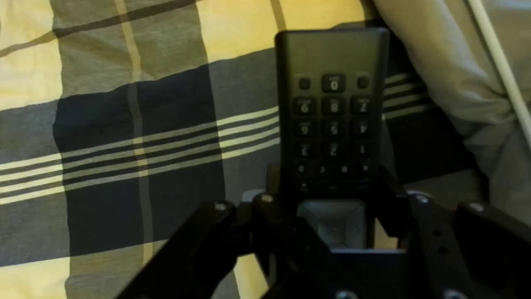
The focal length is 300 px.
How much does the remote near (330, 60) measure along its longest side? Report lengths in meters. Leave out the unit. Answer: 0.076
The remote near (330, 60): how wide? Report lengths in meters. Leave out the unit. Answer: 0.046
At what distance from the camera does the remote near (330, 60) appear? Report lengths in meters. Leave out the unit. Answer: 0.133
